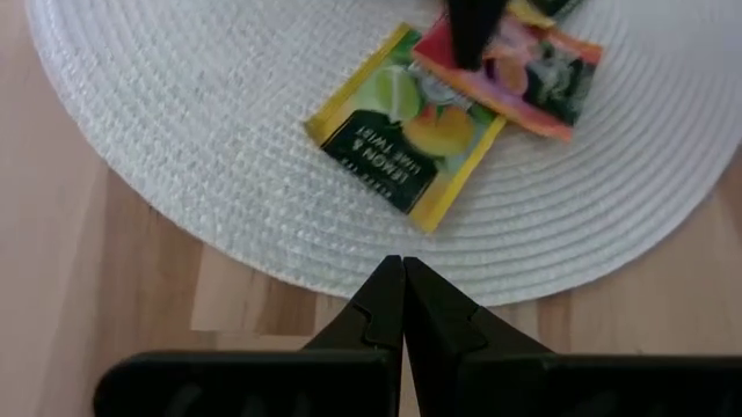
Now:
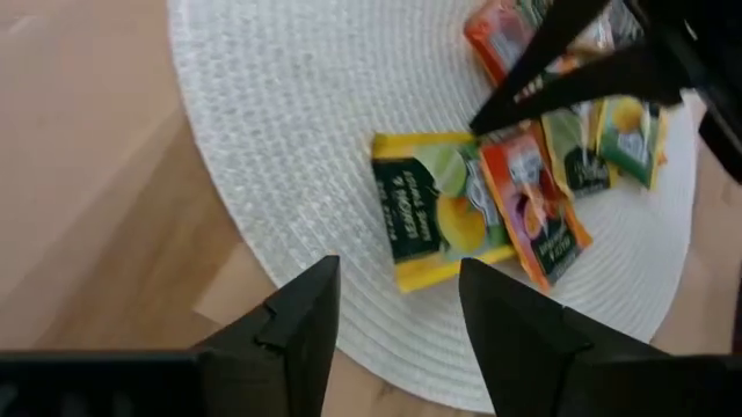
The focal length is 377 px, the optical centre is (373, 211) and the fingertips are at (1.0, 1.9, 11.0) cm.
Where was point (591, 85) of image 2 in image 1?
out of view
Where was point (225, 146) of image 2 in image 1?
[173, 191]
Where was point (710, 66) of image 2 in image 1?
out of view
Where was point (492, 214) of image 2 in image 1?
[462, 95]
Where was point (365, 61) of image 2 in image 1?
[255, 43]
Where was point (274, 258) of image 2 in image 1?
[266, 257]
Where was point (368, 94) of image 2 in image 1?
[273, 69]
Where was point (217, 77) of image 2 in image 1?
[136, 141]
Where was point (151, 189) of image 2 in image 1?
[109, 254]
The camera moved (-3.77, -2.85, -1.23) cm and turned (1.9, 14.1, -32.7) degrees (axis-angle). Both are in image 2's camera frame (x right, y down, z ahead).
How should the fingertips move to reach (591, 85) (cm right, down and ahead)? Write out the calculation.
In image 1: out of view, so can't triangulate
Depth by eye: about 15.1 cm
Right of the camera = (x - centre x) * depth / focal length = (591 - 373) * 15.1 / 377 = 8.7 cm
Down from the camera = (y - centre y) * depth / focal length = (85 - 211) * 15.1 / 377 = -5.0 cm
Offset = (right, down, depth) - fingertips = (8.7, -5.0, 15.1) - (1.0, 1.9, 11.0) = (7.7, -6.9, 4.1) cm
Would the fingertips close on that exact spot? no
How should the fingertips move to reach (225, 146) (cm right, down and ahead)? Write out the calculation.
In image 1: (173, 191)
Lens distortion: small
Without the rotation = (173, 191) rotated by (-1.9, -14.1, 32.7) degrees = (91, 50)
Shift in x = 91 - 225 = -134 px
Pixels from centre = 91 - 373 = -282 px
Depth = (focal length * move right - pixels from centre * move ahead) / shift = (377 * (-3.77) - (-282) * (-1.23)) / (-134) = (-1421.29 - 346.86) / (-134) = -1768.15 / (-134) = 13.2 cm
Right of the camera = (x - centre x) * depth / focal length = (225 - 373) * 13.2 / 377 = -5.2 cm
Down from the camera = (y - centre y) * depth / focal length = (146 - 211) * 13.2 / 377 = -2.3 cm
Offset = (right, down, depth) - fingertips = (-5.2, -2.3, 13.2) - (1.0, 1.9, 11.0) = (-6.2, -4.2, 2.2) cm
Would the fingertips close on that exact spot? no
